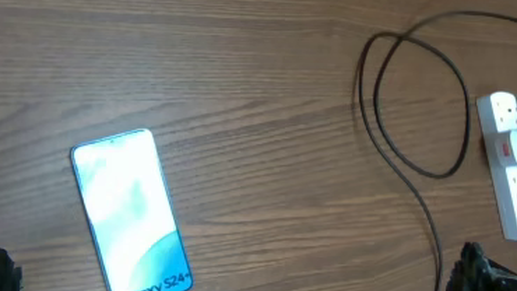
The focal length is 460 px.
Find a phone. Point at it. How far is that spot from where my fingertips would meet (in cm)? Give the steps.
Where the fingertips would meet: at (237, 275), depth ≈ 9.5 cm
Phone: at (120, 176), depth ≈ 41.8 cm
Ahead = object depth − fingertip depth = 41.8 − 9.5 = 32.3 cm
Right of the fingertips ≈ -11.0 cm
Down from the fingertips ≈ 2.4 cm
Straight-line distance = √(ahead² + right² + down²) = √(32.3² + (-11.0)² + 2.4²) = 34.2 cm
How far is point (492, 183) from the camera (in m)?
0.65
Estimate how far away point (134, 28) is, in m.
0.46
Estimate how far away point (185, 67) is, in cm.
47.5
